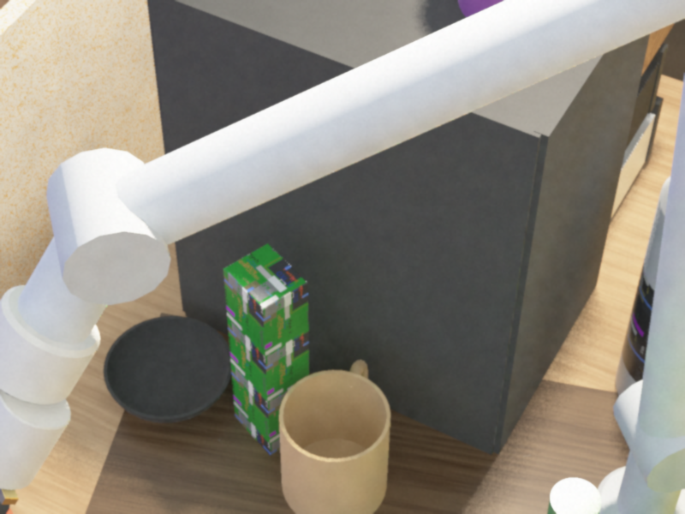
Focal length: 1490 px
Does the bowl seen at [168, 368] or the box seen at [265, 339] sit farther from the camera?
bowl
I want to know how far the point at [433, 18] is from the camera. I need it in metres. Leave out the unit.
1.1
Could you check if the mug seen at [335, 431] is closer to the camera than 0.7 meters?
No.
How far back from the lens is the point at [276, 319], in metres? Leave out the unit.
1.1
Can you measure the point at [518, 96] to the bowl seen at [168, 368], in metres? Leave out the unit.
0.5
please estimate depth for the point at [518, 96]
I need it in metres. Leave out the unit.
1.0
Give an estimate of the distance between the point at [433, 18] and the mug seen at [335, 431]. I need it in metres. Leave out the unit.
0.4
How far does the point at [411, 324] lie from the point of view of this shot, in metres? Leave out the unit.
1.2
